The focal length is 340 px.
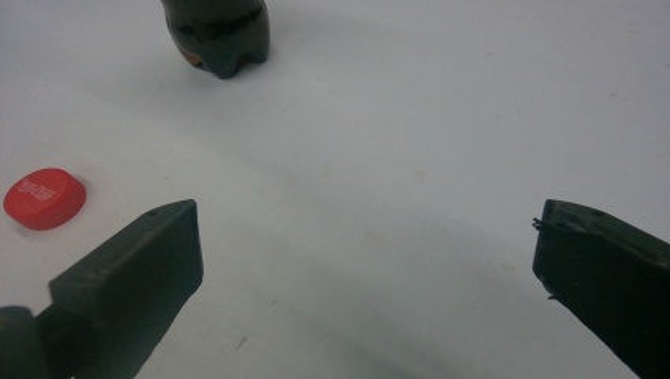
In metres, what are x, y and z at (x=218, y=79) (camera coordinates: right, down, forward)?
(-0.078, -0.074, 0.230)

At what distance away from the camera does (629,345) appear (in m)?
0.066

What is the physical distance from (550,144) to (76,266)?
212 mm

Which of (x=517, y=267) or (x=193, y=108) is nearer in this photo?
(x=517, y=267)

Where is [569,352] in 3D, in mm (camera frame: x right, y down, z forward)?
(89, 62, 129)

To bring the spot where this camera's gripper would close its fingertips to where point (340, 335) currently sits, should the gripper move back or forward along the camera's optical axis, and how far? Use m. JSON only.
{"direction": "forward", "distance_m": 0.022}

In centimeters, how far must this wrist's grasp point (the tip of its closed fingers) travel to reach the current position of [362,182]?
6.6

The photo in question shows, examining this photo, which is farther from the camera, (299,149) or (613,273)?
(299,149)

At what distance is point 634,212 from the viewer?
16.4 centimetres

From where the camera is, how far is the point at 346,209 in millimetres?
168

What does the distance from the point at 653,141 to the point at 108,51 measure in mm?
360

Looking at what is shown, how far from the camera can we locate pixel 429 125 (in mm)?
199

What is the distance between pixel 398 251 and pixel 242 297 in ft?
0.231

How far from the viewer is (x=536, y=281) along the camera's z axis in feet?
0.474

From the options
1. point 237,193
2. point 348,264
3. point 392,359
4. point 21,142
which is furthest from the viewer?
point 21,142

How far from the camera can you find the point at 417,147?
19.0cm

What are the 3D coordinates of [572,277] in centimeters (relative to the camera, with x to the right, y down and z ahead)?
(5.4, 2.0, 7.7)

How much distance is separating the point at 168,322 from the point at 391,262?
9.7 centimetres

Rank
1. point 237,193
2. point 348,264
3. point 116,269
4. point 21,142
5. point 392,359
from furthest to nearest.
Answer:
point 21,142
point 237,193
point 348,264
point 392,359
point 116,269

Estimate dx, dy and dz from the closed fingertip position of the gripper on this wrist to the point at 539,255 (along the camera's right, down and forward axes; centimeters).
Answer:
(4.3, 1.0, -2.6)

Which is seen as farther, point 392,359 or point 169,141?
point 169,141

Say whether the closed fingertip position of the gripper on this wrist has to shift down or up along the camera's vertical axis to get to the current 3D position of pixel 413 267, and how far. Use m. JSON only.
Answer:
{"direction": "down", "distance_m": 0.028}

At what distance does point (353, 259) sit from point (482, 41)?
0.194 m

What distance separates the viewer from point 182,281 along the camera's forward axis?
0.082m

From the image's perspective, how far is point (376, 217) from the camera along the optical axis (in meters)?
0.165

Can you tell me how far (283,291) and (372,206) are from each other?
0.058 m

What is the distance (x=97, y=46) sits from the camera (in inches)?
10.20
